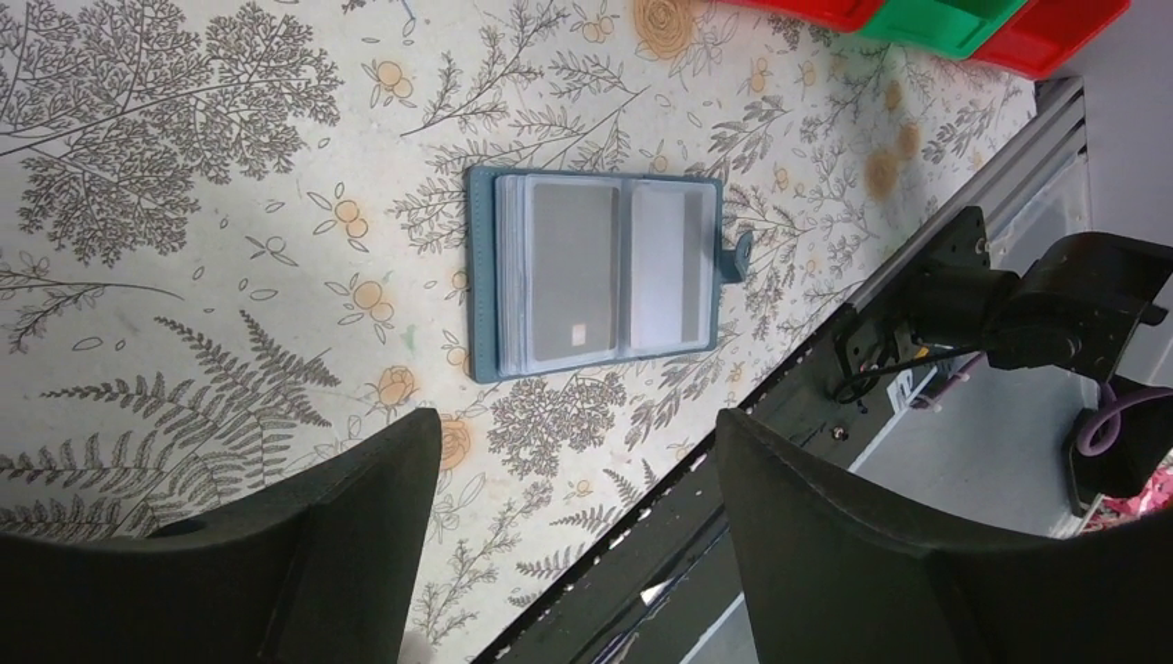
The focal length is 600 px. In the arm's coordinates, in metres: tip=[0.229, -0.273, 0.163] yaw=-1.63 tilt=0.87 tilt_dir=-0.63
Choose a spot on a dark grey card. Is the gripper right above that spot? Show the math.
Dark grey card: pixel (576, 208)
Where the gripper would land: (409, 331)
Error right in the image ≈ 0.080 m
Error up in the image ≈ 0.057 m
Image right, in the arm's axes = (cos(yaw), sin(yaw)) = (cos(-1.63), sin(-1.63)) = (-0.059, -0.998)
Image up, in the arm's axes = (-sin(yaw), cos(yaw)) = (0.998, -0.059)
Move = error right × image right + error up × image up = 0.080 × (-0.059, -0.998) + 0.057 × (0.998, -0.059) = (0.052, -0.083) m
Target = tip + move = (0.229, -0.273) + (0.052, -0.083) = (0.281, -0.356) m
Length of the move = √(0.052² + (-0.083)²) = 0.098 m
Lined up (within 0.02 m)? 0.098 ≥ 0.02, so no
